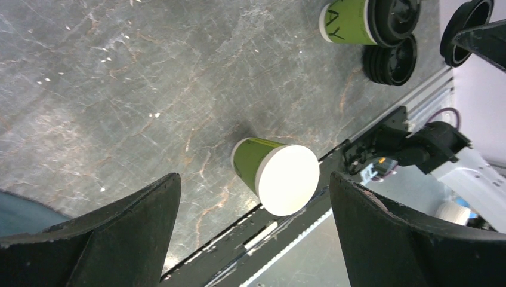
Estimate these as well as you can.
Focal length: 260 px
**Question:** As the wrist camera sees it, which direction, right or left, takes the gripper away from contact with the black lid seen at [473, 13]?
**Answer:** left

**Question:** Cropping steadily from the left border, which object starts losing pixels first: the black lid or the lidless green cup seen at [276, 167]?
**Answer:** the lidless green cup

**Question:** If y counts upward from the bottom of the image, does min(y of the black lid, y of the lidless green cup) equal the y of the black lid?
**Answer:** no

